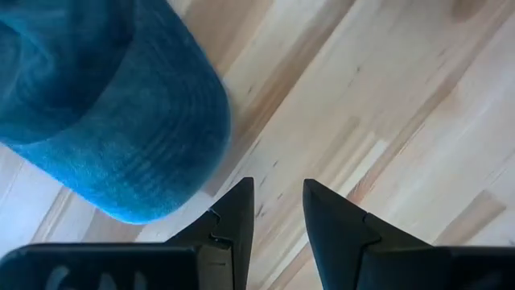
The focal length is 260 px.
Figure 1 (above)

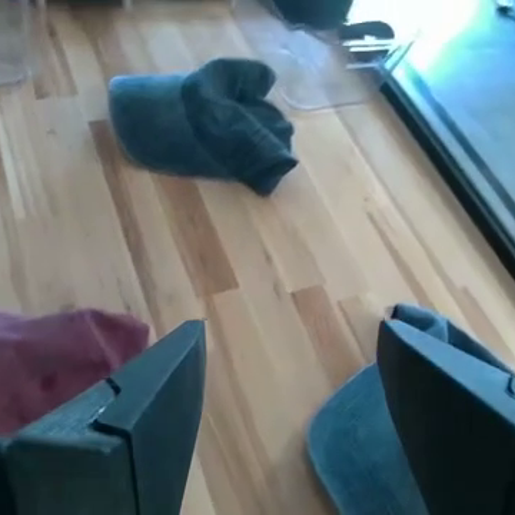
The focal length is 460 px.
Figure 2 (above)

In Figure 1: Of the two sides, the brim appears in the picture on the left.
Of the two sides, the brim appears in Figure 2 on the right.
